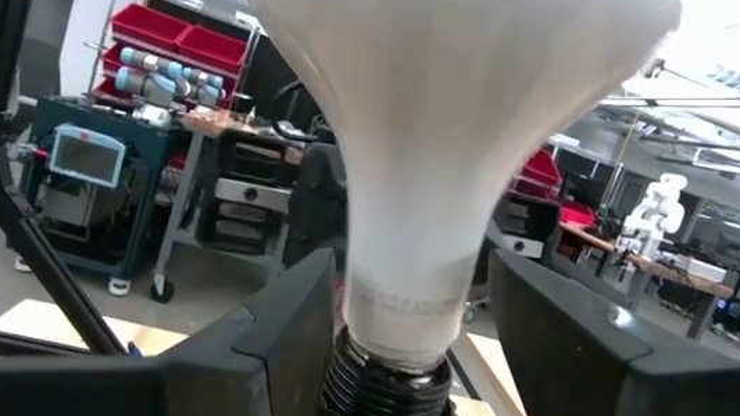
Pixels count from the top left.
(1) Can you tell me how I should move the hand, sideways, vertically and forward or back, to get to the lightbulb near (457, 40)? [cm] Count left and down and forward as positive.
Solution: -0.5, -5.2, -1.0
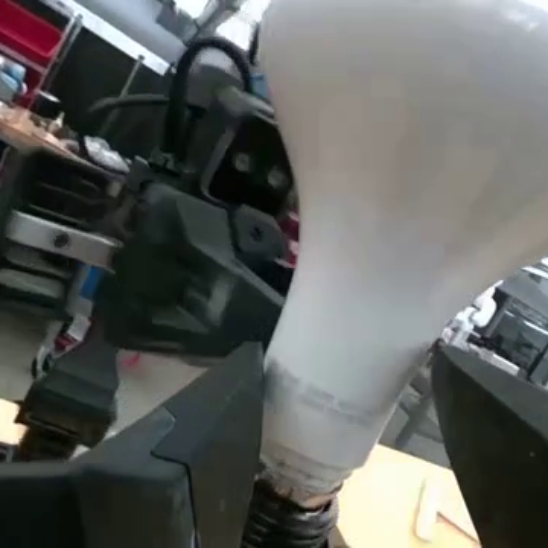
(2) Can you tell me how I should move the hand, sideways, vertically and forward or back, to get to the lightbulb? [cm] Use signs: + is left and down and forward.
Solution: -2.0, -4.9, -1.0
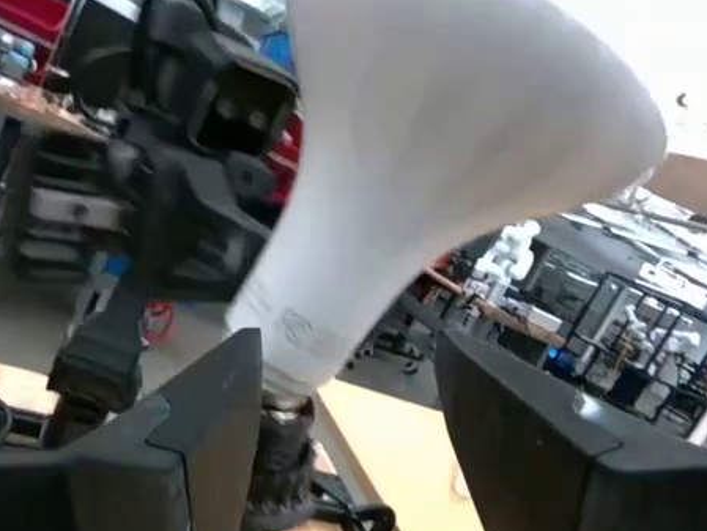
(3) Can you tell me how I should move the hand, sideways, vertically and forward or back, to get to the lightbulb? [cm] Positive means left and down and forward.
Solution: -2.5, -5.2, -0.3
